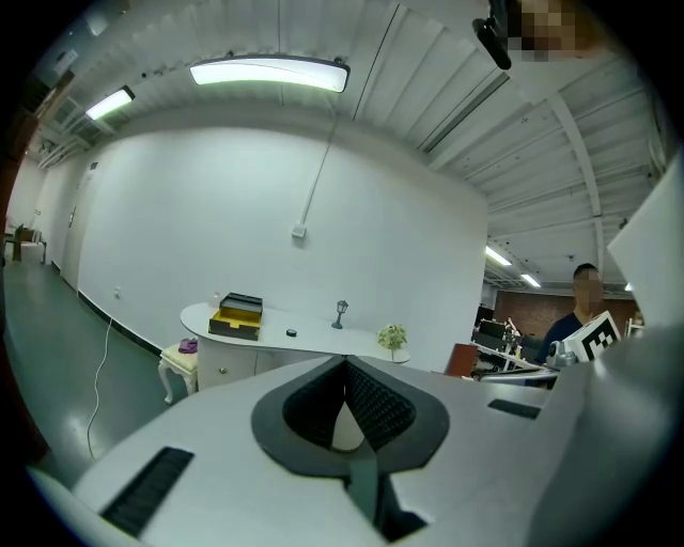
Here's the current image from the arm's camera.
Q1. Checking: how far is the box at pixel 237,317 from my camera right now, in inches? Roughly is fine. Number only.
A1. 26

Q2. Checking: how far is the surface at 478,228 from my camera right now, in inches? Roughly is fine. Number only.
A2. 60

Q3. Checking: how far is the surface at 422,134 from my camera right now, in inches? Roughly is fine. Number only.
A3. 45

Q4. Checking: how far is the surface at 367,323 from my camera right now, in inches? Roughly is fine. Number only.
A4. 48

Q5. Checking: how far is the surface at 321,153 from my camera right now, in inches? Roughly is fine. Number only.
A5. 45

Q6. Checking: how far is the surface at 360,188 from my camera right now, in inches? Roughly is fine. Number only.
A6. 48

